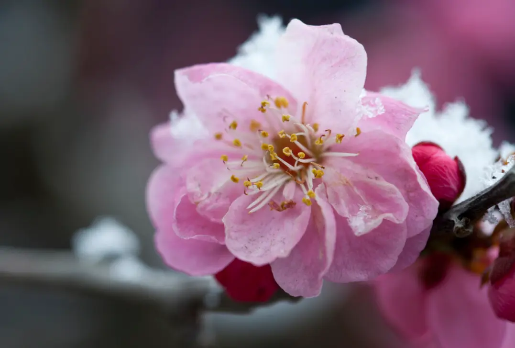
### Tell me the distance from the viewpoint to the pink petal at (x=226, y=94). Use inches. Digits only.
3.2

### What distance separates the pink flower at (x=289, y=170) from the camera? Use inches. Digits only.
3.2

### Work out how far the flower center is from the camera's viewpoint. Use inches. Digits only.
3.2

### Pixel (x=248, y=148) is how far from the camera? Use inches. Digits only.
3.2

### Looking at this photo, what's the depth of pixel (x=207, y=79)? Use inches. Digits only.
3.1

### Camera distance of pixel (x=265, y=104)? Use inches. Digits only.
3.1

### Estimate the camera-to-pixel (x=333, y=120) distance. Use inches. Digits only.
3.0

